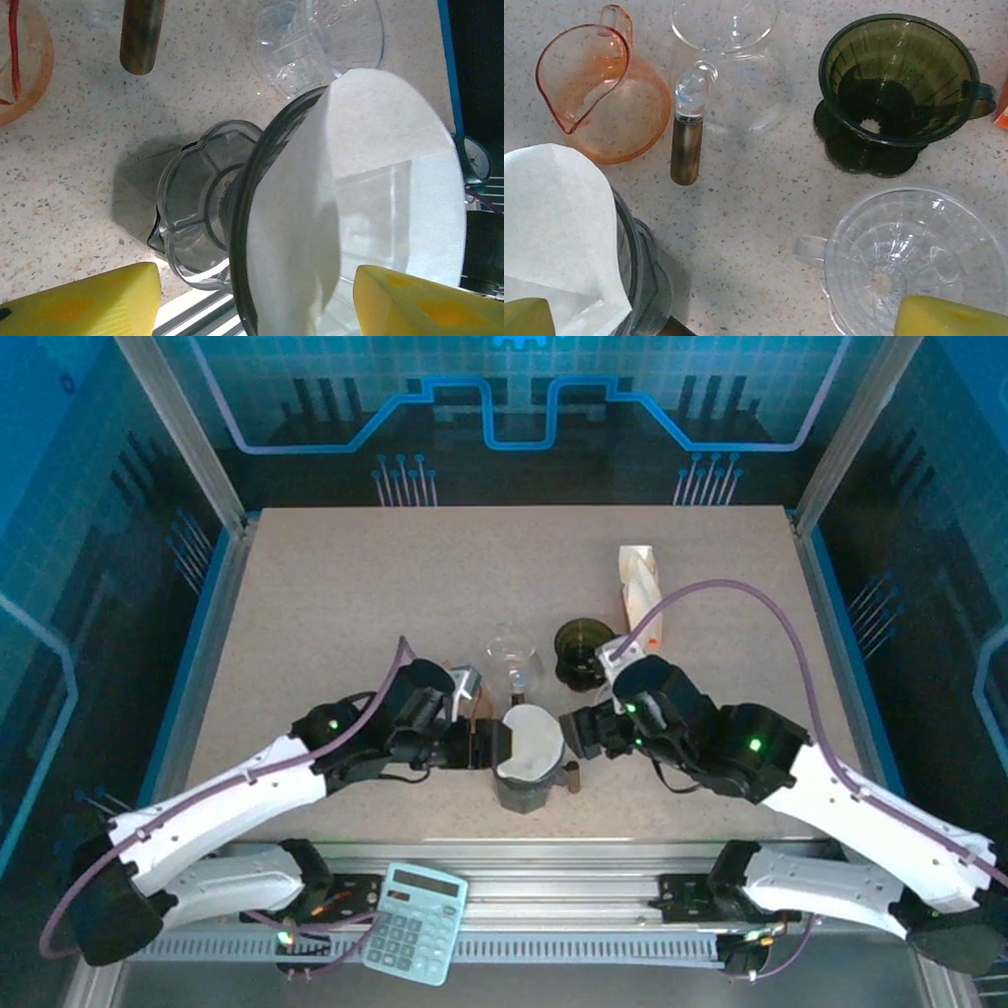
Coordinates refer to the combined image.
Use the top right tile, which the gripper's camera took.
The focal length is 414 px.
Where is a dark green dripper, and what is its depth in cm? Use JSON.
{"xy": [894, 82], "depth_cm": 32.9}
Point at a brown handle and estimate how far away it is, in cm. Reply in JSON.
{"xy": [686, 151], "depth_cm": 29.6}
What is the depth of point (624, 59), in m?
0.386
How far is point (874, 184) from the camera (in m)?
0.340
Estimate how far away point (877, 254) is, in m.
0.294
